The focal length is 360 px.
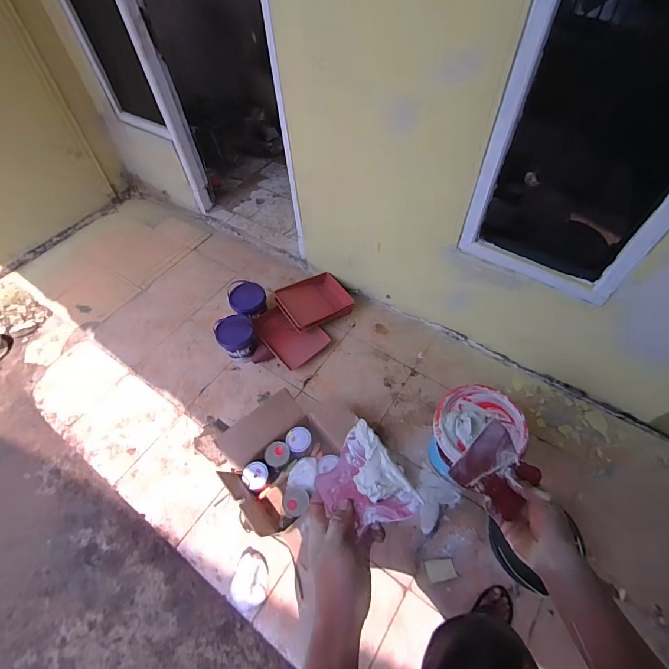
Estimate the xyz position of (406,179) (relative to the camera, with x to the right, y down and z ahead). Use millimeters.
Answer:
(288, -620, 1441)

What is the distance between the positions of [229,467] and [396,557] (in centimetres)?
74.6

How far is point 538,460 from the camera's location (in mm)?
1479

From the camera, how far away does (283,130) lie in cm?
153.2

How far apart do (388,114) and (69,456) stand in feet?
6.475

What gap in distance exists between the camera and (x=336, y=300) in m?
1.938

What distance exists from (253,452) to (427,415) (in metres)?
0.776

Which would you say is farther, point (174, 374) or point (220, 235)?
point (220, 235)

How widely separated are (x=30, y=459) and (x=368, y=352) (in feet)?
5.383

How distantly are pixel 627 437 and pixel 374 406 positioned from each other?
1.070 metres

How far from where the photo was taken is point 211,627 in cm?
132.6

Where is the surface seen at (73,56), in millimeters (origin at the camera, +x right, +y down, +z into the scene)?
(-1430, -1522, 1998)

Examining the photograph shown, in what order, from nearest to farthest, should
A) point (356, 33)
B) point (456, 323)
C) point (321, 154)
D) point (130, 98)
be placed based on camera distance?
point (356, 33) → point (321, 154) → point (456, 323) → point (130, 98)

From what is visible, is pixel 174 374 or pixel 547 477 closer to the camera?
pixel 547 477

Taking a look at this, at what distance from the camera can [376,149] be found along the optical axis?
1.431 m

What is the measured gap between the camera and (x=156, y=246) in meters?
2.324

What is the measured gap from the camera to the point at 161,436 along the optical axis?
5.558ft

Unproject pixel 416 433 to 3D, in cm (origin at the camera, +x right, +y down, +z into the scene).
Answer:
(36.5, 43.6, 161.2)

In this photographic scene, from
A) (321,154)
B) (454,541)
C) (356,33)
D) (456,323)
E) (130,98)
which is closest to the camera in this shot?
(356,33)

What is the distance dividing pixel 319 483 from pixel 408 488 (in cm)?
12.6

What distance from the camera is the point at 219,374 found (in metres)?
1.828

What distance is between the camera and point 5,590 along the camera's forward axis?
4.711ft

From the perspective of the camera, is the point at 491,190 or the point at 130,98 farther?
the point at 130,98
